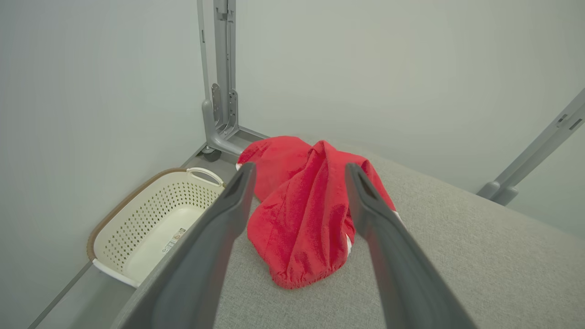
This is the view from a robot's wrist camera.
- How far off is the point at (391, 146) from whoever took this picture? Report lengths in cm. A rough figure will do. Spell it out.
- sixty-seven centimetres
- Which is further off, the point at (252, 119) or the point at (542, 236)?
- the point at (252, 119)
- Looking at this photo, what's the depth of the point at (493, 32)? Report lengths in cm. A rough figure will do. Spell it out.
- forty-five centimetres
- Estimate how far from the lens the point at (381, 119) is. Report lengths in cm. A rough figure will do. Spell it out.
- sixty-four centimetres
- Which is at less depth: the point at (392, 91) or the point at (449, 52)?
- the point at (449, 52)
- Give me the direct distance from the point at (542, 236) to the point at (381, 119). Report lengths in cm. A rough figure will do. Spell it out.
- forty-one centimetres
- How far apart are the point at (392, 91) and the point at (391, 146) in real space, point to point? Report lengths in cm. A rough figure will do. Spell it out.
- seventeen centimetres
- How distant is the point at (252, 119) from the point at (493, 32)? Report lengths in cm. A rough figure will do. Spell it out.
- sixty-eight centimetres
